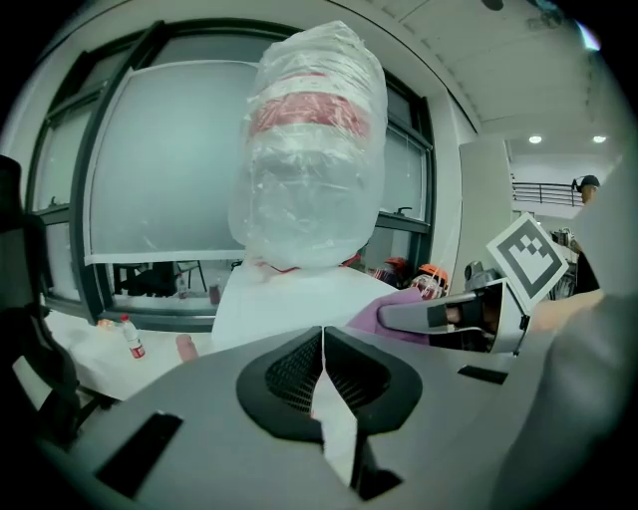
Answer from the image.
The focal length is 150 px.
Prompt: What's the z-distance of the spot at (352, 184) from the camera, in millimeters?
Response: Approximately 179 millimeters.

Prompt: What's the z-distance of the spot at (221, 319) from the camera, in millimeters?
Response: Approximately 140 millimeters.

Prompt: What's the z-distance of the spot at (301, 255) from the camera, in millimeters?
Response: Approximately 192 millimeters.

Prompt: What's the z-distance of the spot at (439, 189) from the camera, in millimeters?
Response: Approximately 1095 millimeters.

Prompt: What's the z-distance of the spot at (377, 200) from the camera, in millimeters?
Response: Approximately 227 millimeters.

